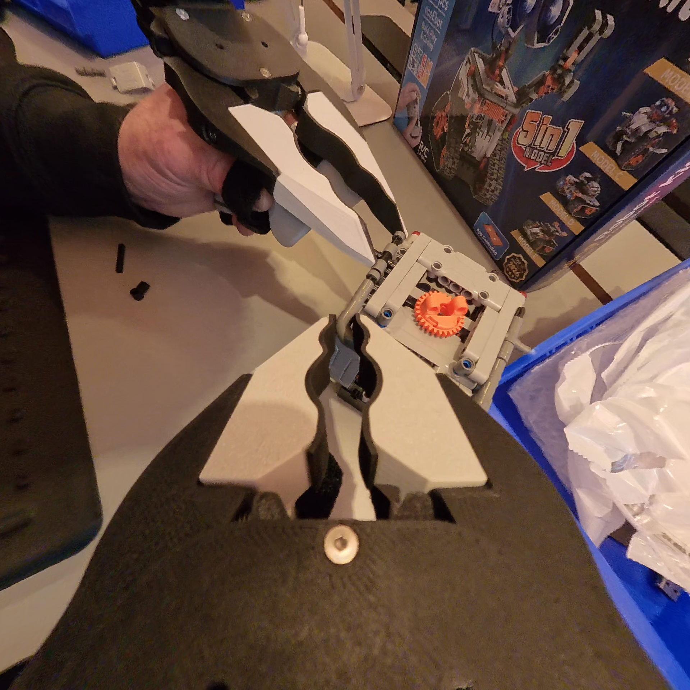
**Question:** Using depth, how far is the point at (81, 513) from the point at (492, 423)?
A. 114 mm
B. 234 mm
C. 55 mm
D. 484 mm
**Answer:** B. 234 mm

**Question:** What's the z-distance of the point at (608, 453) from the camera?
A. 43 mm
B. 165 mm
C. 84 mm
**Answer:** B. 165 mm

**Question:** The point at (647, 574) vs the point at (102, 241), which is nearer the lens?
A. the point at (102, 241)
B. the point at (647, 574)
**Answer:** B. the point at (647, 574)

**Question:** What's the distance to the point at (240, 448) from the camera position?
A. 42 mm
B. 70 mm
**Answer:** B. 70 mm

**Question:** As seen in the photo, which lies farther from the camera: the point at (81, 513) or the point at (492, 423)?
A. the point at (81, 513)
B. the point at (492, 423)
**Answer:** A. the point at (81, 513)

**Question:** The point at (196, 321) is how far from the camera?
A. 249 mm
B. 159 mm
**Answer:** A. 249 mm

